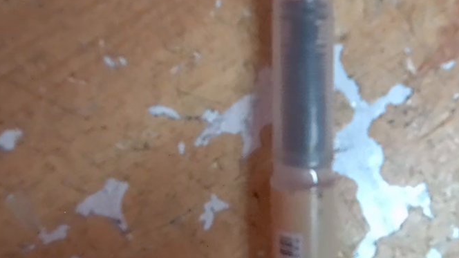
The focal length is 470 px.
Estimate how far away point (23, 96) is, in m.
0.080
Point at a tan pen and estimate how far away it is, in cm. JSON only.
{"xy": [301, 12], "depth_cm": 7.6}
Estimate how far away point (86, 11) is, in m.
0.079
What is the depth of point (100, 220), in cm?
8.6
